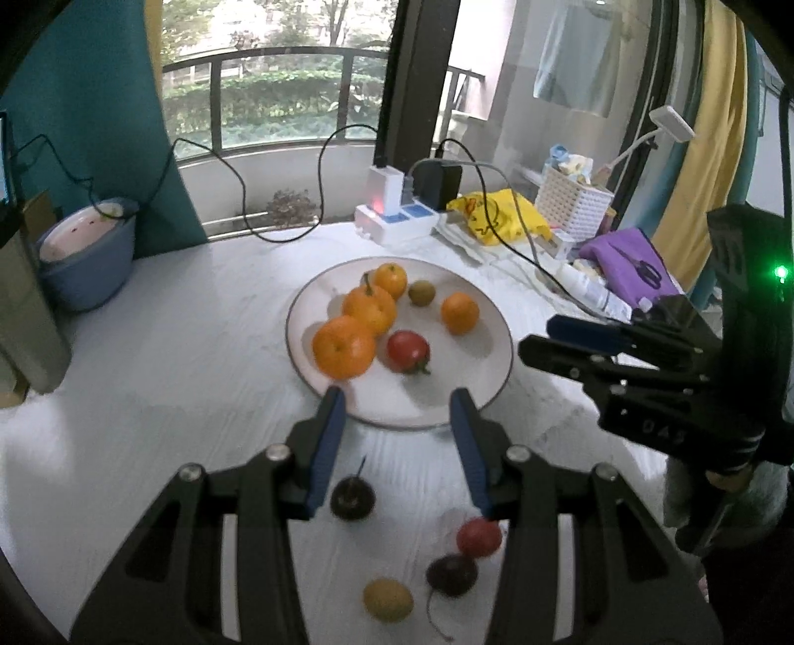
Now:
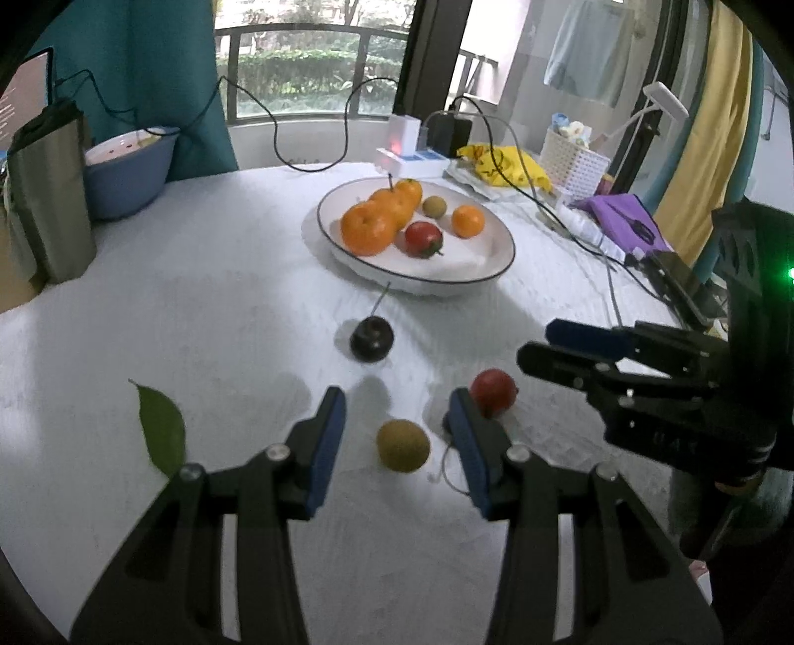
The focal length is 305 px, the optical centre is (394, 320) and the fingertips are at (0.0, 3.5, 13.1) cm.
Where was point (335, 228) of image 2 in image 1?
[307, 346]
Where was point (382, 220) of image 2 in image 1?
[358, 342]
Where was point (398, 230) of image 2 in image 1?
[379, 339]
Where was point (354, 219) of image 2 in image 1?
[326, 346]
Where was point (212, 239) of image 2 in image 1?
[181, 351]
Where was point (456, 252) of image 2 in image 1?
[447, 359]
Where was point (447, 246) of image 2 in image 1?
[436, 355]
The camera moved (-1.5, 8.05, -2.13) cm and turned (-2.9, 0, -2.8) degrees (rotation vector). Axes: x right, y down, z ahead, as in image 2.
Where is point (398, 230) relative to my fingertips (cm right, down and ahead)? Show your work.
Match in image 1: (379, 339)
Lens distortion: small
With the camera's turn undone = (379, 339) rotated by (2.9, 0, 2.8) degrees = (378, 323)
Disparity in y = 323 - 230 = 93 px
Pixels from centre = 323 - 320 = 3 px
Depth = (focal length * move down - pixels from centre * move ahead) / disparity = (305 * 8.05 - 3 * (-2.13)) / 93 = (2455.25 - (-6.39)) / 93 = 2461.64 / 93 = 26.5 cm
Right of the camera ~ 0.3 cm
Down from the camera ~ -8.1 cm
From the fingertips = (right, down, depth) - fingertips = (0.3, -8.1, 26.5) - (0.0, 3.5, 13.1) = (0.3, -11.6, 13.4) cm
Between the fingers? no
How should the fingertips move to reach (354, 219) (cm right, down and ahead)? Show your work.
Match in image 1: (326, 346)
Lens distortion: small
With the camera's turn undone = (326, 346) rotated by (2.9, 0, 2.8) degrees = (325, 327)
Disparity in y = 327 - 219 = 108 px
Pixels from centre = 327 - 320 = 7 px
Depth = (focal length * move down - pixels from centre * move ahead) / disparity = (305 * 8.05 - 7 * (-2.13)) / 108 = (2455.25 - (-14.91)) / 108 = 2470.16 / 108 = 22.9 cm
Right of the camera ~ -3.2 cm
Down from the camera ~ -8.0 cm
From the fingertips = (right, down, depth) - fingertips = (-3.2, -8.0, 22.9) - (0.0, 3.5, 13.1) = (-3.2, -11.5, 9.8) cm
Between the fingers? no
